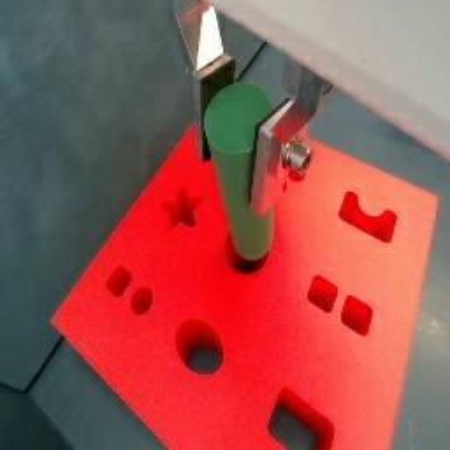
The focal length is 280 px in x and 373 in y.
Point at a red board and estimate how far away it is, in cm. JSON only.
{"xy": [322, 333], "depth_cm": 18.9}
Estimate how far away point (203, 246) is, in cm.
22.8
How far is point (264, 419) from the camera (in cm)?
17.0
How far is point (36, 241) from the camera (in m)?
0.243
